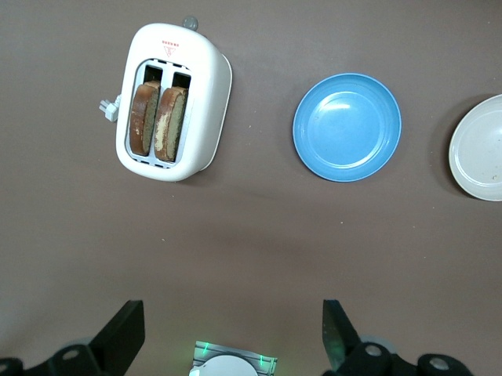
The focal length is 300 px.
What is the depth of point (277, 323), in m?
0.692
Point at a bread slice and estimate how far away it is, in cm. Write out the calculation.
Pixel: (169, 113)
Edge pixels: (162, 159), (175, 87)
Span in the image = sqrt((175 - 162)**2 + (159 - 87)**2) = 73 px
Physical span ~ 10.1 cm
Depth = focal length * physical span / span in the image = 300 * 10.1 / 73 = 41.5 cm
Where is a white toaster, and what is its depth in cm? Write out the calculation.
Pixel: (171, 55)
Edge pixels: (156, 178), (188, 29)
Span in the image = sqrt((188 - 156)**2 + (178 - 29)**2) = 152 px
Physical span ~ 21.8 cm
Depth = focal length * physical span / span in the image = 300 * 21.8 / 152 = 43.0 cm
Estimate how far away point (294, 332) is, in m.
0.695
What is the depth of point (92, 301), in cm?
70.8
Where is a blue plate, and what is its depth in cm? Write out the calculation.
Pixel: (347, 117)
Edge pixels: (307, 167), (386, 88)
Span in the image = sqrt((386 - 307)**2 + (167 - 88)**2) = 112 px
Physical span ~ 19.8 cm
Depth = focal length * physical span / span in the image = 300 * 19.8 / 112 = 53.0 cm
